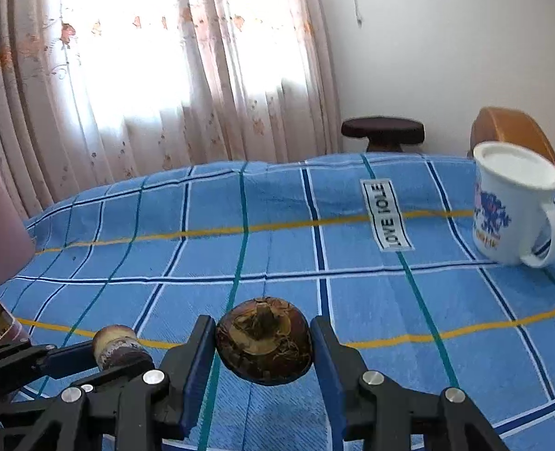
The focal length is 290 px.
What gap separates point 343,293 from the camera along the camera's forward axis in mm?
218

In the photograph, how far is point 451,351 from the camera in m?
0.15

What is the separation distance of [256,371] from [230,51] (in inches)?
64.27

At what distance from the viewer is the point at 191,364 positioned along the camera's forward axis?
0.262ft

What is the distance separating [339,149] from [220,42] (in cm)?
140.8

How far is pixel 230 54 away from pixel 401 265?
5.015ft

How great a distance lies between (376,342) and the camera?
0.17 meters

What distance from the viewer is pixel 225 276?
25.8 centimetres

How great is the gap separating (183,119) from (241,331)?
1.38 metres

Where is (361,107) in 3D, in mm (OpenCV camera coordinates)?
(732, -1030, 2234)

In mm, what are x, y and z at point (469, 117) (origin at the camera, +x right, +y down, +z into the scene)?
(1496, -871, 1723)

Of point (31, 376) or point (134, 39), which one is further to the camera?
point (134, 39)

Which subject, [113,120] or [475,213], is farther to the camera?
[113,120]

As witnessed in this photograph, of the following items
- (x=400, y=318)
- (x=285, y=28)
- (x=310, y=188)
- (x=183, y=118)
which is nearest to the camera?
(x=400, y=318)

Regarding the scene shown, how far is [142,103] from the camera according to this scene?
1080mm

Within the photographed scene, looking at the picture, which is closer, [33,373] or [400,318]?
[33,373]

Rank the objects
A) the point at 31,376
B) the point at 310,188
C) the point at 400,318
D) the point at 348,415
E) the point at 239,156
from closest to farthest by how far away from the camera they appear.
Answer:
the point at 348,415, the point at 31,376, the point at 400,318, the point at 310,188, the point at 239,156

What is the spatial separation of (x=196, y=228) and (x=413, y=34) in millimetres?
2346

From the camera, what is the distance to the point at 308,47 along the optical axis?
6.107 feet

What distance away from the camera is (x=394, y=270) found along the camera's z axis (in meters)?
0.23

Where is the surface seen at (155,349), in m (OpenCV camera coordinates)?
(-0.093, 0.093, 0.187)

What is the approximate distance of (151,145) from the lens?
1.16 metres

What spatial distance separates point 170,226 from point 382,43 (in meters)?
2.36
